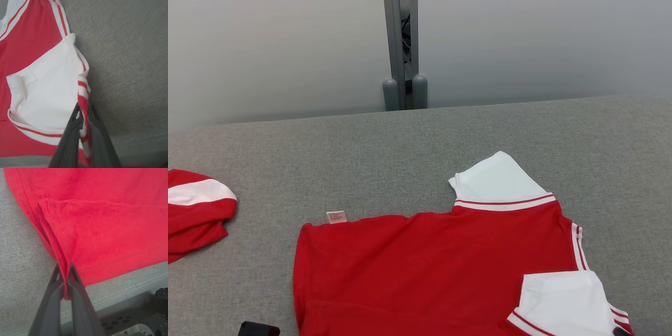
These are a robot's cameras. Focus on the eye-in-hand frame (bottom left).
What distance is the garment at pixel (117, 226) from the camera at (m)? I'd say 0.146 m.
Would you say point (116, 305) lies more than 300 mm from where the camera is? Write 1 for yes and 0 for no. 0
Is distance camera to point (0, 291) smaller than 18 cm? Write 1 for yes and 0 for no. 1
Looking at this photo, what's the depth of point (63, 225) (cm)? Roughly 12.0 cm.
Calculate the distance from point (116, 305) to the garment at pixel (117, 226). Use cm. Around 10.0 cm, point to point.
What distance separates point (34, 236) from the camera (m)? The camera is 0.126 m from point (34, 236).
